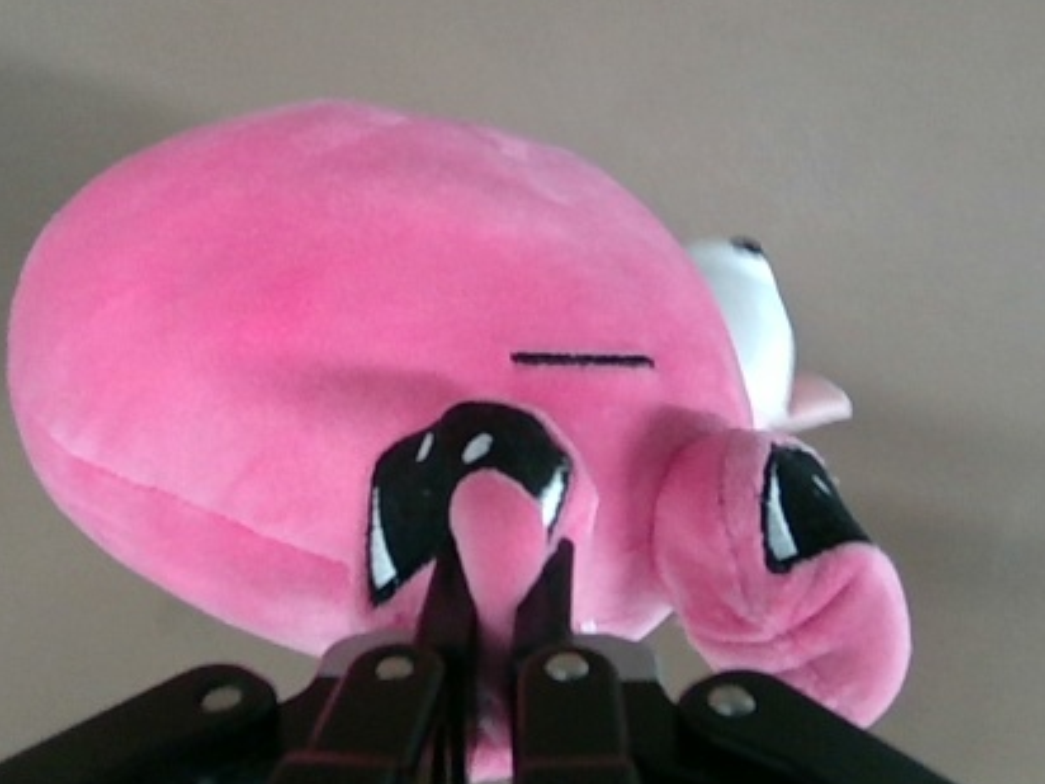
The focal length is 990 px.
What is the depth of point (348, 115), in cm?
22.0
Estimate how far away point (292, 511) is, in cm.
17.3
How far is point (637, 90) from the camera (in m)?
0.59
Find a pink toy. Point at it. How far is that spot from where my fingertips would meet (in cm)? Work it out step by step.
Where the fingertips would meet: at (504, 631), depth ≈ 16.4 cm
Pink toy: at (323, 338), depth ≈ 18.6 cm
Forward = object depth - fingertip depth = 18.6 - 16.4 = 2.2 cm
Right of the fingertips ≈ -3.5 cm
Down from the fingertips ≈ -4.7 cm
Straight-line distance = √(forward² + right² + down²) = √(2.2² + (-3.5)² + (-4.7)²) = 6.3 cm
